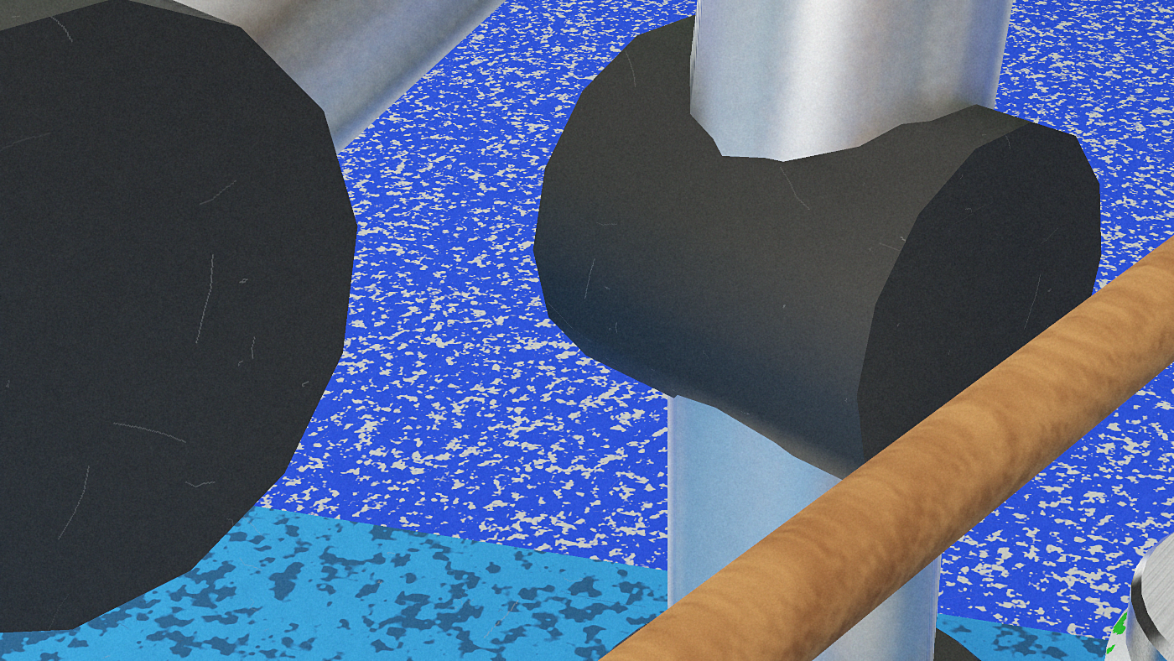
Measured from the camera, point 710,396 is 481 mm away.
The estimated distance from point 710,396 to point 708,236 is 42 mm.
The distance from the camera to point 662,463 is 2079 mm.
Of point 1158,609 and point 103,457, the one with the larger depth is point 1158,609.
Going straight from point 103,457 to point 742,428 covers 222 mm.
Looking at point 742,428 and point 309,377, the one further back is point 742,428.
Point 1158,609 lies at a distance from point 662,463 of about 1650 mm.
